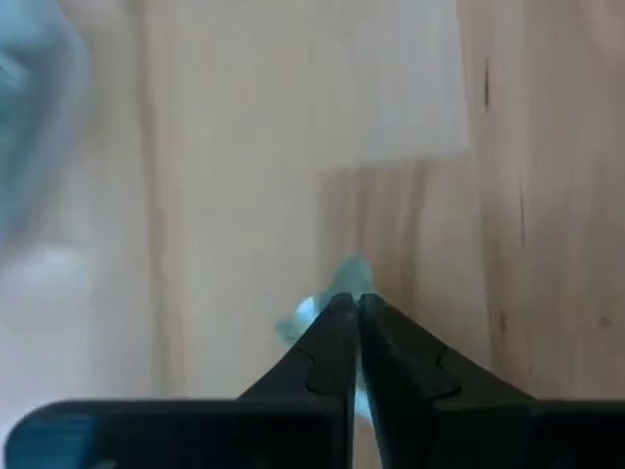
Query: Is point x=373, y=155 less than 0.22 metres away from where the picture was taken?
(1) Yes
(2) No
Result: (1) Yes
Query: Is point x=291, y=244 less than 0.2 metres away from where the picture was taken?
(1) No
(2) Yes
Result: (2) Yes
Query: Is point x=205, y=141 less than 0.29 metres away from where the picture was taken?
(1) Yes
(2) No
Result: (1) Yes
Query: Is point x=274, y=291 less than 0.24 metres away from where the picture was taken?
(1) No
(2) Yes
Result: (2) Yes
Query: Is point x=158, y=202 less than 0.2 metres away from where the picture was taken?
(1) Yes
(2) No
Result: (1) Yes
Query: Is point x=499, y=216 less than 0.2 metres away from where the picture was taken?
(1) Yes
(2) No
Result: (1) Yes
